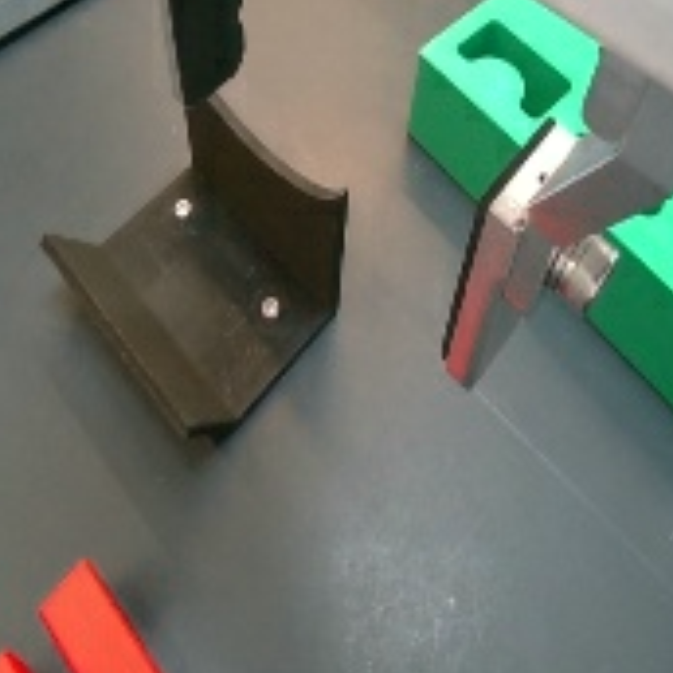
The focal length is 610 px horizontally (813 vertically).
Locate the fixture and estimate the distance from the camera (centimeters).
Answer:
[201,299], 33.3 centimeters

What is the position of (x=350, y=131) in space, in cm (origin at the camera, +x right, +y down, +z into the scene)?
(0.9, -10.3, 40.4)

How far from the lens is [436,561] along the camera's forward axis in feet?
0.95

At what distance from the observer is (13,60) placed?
1.356 ft

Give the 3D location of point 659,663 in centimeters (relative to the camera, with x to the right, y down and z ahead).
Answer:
(14.1, 10.8, 27.9)

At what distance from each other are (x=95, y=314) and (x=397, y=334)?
15.9cm

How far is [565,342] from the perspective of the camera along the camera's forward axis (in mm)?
346

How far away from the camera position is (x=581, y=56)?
0.37 metres

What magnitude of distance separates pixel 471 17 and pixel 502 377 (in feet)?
0.57

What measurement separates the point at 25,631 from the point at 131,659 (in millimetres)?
60

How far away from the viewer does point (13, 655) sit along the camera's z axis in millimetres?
246

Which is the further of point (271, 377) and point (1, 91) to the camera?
point (1, 91)

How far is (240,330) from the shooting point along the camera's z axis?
32.7cm

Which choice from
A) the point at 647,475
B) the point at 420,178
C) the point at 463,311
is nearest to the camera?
the point at 463,311

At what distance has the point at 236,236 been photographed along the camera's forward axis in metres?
0.35

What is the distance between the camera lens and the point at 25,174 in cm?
37.1

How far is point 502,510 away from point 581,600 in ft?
0.14

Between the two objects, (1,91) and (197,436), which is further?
(1,91)
